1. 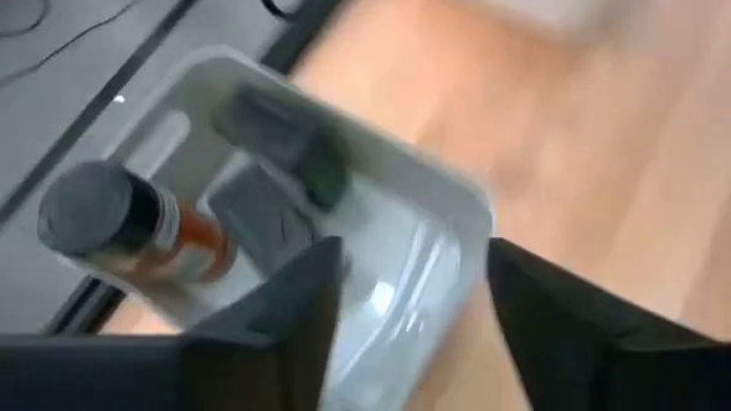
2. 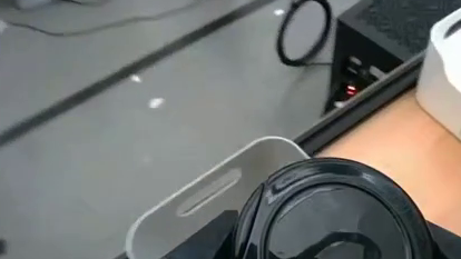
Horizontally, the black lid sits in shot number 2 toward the right.
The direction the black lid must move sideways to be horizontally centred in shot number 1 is right.
